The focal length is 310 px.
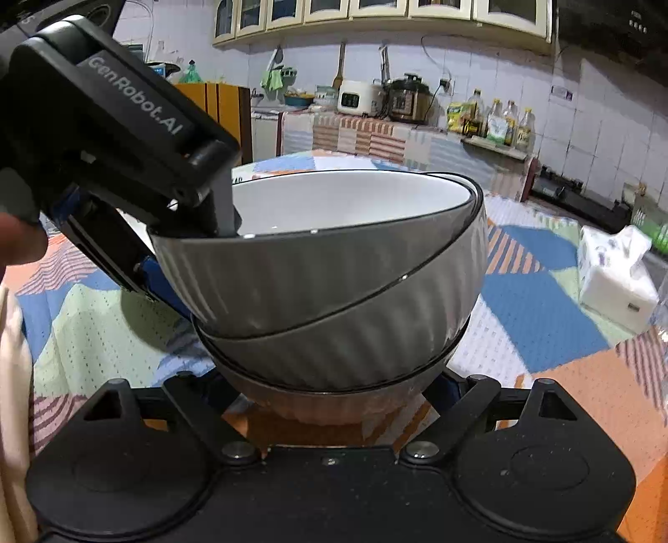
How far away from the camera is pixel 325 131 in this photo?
149.0 cm

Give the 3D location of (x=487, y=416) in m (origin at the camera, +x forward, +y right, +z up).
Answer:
(0.072, 0.043, -0.034)

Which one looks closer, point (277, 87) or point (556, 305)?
point (556, 305)

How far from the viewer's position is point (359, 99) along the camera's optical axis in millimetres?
1453

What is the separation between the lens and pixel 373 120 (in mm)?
1397

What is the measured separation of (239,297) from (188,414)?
33 mm

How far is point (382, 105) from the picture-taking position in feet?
4.994

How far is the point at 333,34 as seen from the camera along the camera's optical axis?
1538 millimetres

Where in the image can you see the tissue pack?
(614, 272)

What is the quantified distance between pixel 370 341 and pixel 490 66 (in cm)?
179.7

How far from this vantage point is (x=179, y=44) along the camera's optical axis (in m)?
1.642

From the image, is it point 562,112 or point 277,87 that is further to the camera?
point 277,87

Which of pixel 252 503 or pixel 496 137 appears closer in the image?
pixel 252 503

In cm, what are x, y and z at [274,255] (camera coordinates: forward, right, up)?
(6.2, -1.1, 0.7)

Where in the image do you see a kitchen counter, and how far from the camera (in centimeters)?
(376,134), 132.7 centimeters

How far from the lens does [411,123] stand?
1.420 meters

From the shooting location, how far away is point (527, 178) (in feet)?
3.282

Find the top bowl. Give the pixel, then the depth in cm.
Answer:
(317, 267), 6.2 cm

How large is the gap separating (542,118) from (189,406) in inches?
69.77

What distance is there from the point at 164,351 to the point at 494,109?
1.715 m
